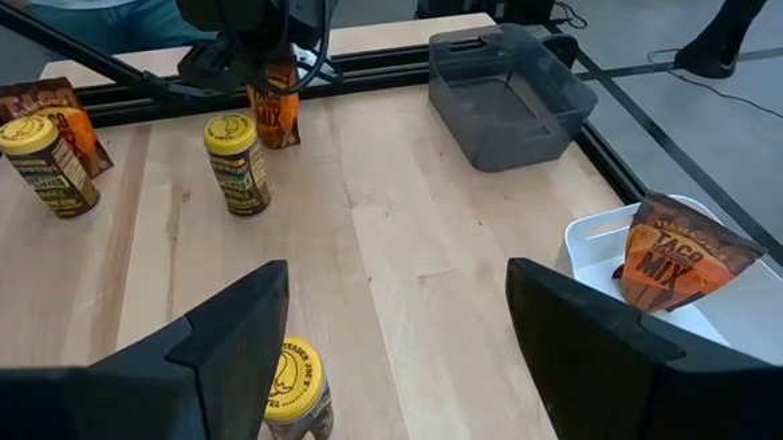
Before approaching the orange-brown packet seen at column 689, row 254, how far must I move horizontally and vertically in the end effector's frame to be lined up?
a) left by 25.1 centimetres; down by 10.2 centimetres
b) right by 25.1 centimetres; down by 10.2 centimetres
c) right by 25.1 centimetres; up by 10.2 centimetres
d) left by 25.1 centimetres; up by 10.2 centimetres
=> b
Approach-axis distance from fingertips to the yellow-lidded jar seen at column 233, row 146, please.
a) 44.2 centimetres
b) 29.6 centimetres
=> b
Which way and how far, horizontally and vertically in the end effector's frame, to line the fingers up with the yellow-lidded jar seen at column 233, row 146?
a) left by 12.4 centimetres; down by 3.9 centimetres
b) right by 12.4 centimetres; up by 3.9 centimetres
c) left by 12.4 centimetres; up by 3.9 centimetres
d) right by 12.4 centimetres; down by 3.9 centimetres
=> a
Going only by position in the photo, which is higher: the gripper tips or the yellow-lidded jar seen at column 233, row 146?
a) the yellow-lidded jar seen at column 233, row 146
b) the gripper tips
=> a
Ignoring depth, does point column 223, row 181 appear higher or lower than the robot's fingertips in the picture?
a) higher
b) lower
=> a
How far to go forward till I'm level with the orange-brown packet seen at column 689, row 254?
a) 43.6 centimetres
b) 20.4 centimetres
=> b
